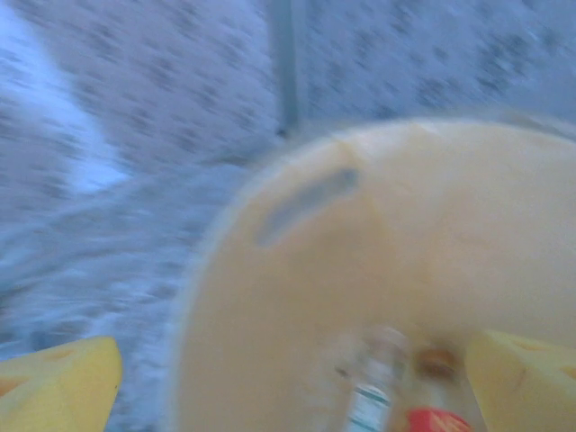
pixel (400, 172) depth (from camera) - 23.3cm
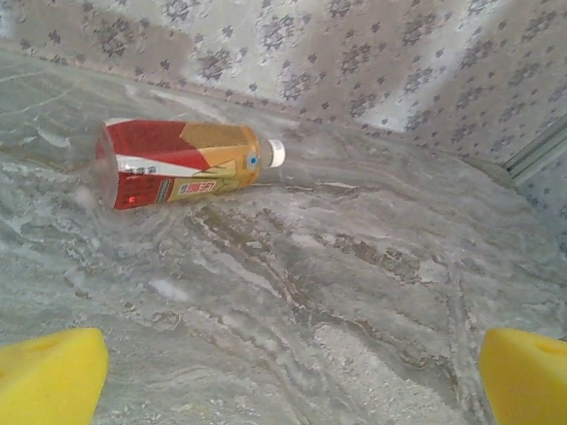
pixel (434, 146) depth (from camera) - 69.9cm
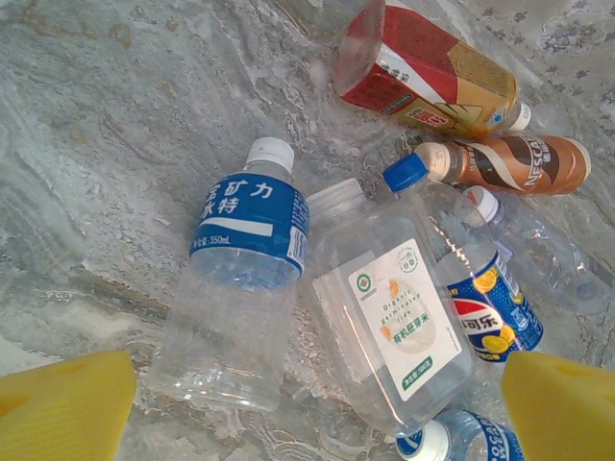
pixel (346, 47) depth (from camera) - 29.5cm
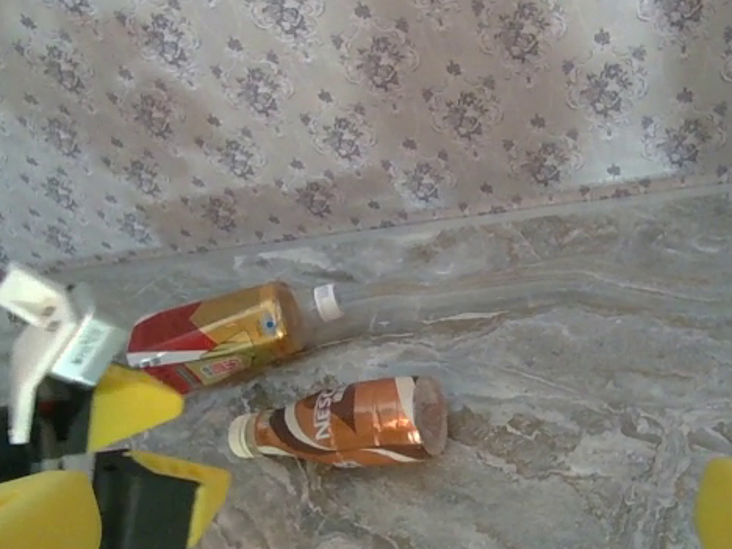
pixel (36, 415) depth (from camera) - 31.2cm
